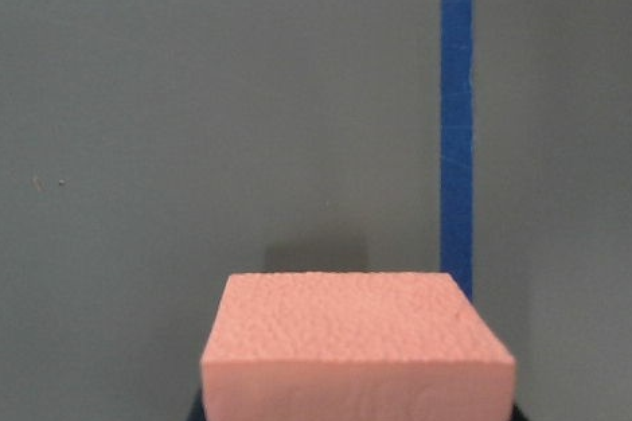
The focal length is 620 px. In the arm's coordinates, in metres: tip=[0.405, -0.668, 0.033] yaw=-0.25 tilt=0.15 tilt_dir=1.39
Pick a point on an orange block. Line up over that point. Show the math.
Orange block: at (351, 382)
Going straight down, the gripper lands at: (345, 395)
Error right in the picture ≈ 0.000 m
Error up in the picture ≈ 0.012 m
Picture right, in the arm's axes = (cos(yaw), sin(yaw)) = (cos(-0.25), sin(-0.25)) = (0.969, -0.247)
Picture up, in the arm's axes = (-sin(yaw), cos(yaw)) = (0.247, 0.969)
Move = error right * picture right + error up * picture up = 0.000 * (0.969, -0.247) + 0.012 * (0.247, 0.969) = (0.003, 0.012) m
Goal = tip + move = (0.405, -0.668) + (0.003, 0.012) = (0.408, -0.656) m
Length of the move = sqrt(0.003^2 + 0.012^2) = 0.012 m
Lined up to begin with (within 0.02 m)? 0.012 < 0.02, so yes
